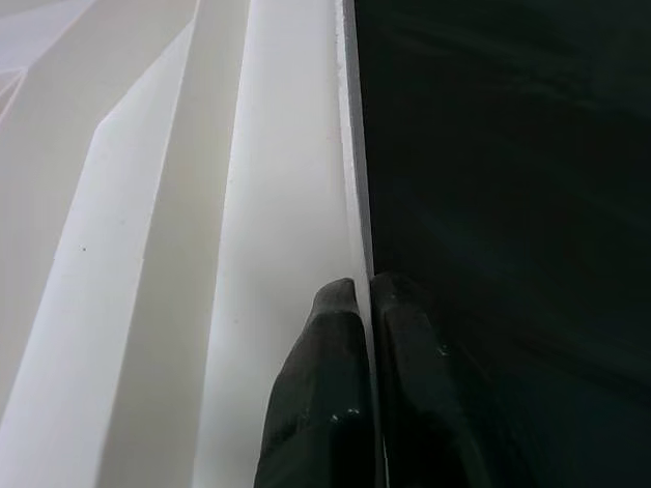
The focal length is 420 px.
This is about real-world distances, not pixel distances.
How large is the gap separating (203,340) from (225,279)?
0.020 m

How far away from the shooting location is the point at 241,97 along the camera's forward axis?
17.6cm

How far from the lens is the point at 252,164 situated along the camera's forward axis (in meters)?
0.157

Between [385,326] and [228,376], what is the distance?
59 millimetres

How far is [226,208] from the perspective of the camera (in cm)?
14.9

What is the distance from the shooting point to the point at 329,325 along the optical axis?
72 mm

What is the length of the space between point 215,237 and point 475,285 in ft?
0.275

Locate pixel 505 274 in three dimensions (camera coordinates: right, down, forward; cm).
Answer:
(4.8, 0.8, 11.1)

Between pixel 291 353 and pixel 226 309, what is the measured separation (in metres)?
0.058

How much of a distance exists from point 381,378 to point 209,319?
0.234 feet

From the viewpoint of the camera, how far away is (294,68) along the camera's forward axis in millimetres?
173

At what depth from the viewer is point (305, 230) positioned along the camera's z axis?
133 mm

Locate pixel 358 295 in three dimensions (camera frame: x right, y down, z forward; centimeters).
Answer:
(0.8, 1.2, 10.0)

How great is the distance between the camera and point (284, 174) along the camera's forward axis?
149 mm

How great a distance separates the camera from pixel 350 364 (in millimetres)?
64

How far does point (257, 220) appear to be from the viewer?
142 mm

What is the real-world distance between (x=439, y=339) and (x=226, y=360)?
7.1 cm

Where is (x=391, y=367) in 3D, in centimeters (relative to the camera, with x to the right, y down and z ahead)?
(1.1, 2.0, 6.7)
